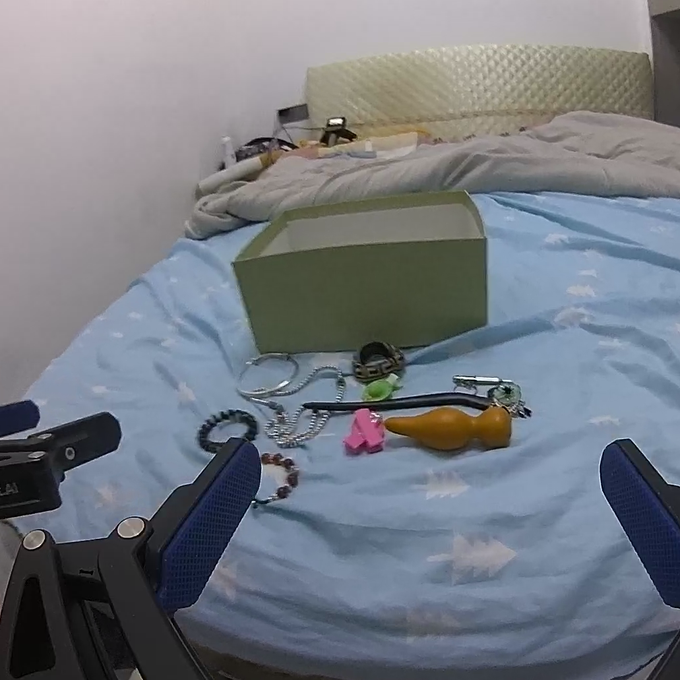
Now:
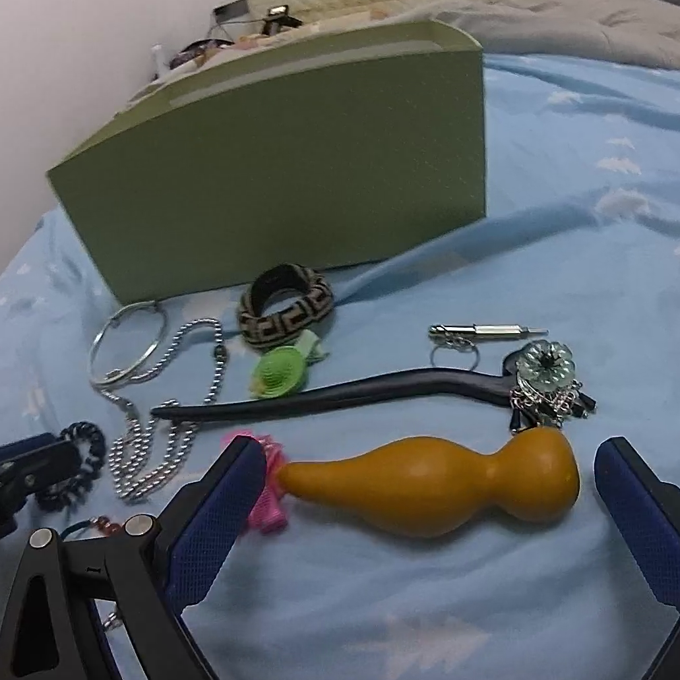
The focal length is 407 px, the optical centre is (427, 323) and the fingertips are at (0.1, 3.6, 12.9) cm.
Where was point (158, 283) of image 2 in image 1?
[288, 344]
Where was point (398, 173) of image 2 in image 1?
[441, 298]
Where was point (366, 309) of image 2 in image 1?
[422, 368]
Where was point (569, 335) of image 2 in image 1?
[524, 383]
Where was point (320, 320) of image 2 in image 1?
[399, 370]
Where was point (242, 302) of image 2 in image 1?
[354, 358]
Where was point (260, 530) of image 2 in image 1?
[368, 450]
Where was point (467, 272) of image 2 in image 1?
[475, 353]
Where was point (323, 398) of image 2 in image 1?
[398, 403]
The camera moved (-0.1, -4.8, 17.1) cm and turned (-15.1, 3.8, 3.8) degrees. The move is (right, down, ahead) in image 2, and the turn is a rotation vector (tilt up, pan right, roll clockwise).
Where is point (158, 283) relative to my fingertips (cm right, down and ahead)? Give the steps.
Same point in image 1: (288, 344)
Lens distortion: too large to triangulate
Estimated depth ≈ 20.3 cm
Right of the camera ≈ -16.0 cm
Down from the camera ≈ -2.4 cm
Offset = (right, down, depth) − fingertips = (-16.0, -2.4, 20.3) − (0.1, 3.6, 12.9) = (-16.1, -6.0, 7.4) cm
If I closed now, would that point be between the fingertips? no
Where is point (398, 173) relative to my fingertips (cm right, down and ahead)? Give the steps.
Same point in image 1: (441, 298)
Lens distortion: too large to triangulate
Estimated depth ≈ 17.8 cm
Right of the camera ≈ -1.3 cm
Down from the camera ≈ -7.0 cm
Offset = (right, down, depth) − fingertips = (-1.3, -7.0, 17.8) − (0.1, 3.6, 12.9) = (-1.4, -10.6, 4.9) cm
If I closed now, would that point be between the fingertips? no
